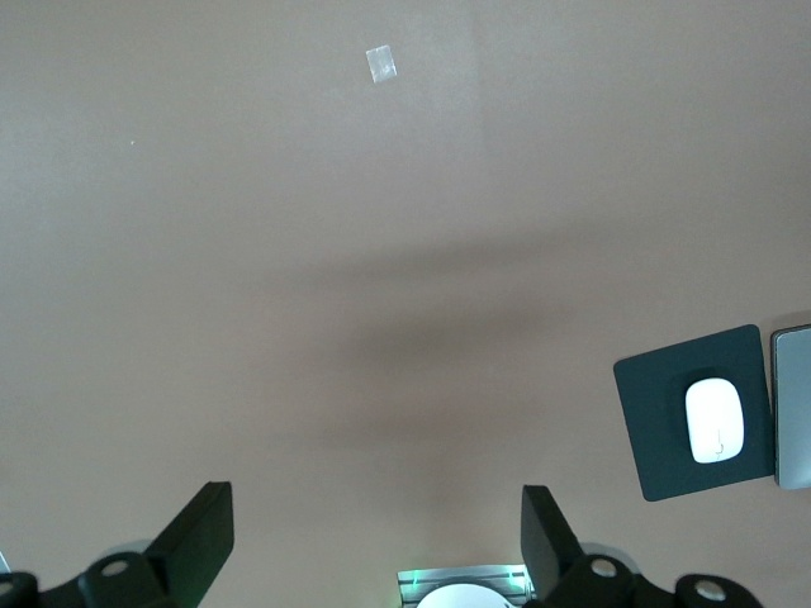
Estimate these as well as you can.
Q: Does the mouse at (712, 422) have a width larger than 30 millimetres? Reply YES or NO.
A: YES
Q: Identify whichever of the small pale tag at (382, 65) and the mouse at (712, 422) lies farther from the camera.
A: the mouse
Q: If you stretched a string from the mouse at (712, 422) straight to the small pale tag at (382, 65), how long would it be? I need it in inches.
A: ~21.3 inches
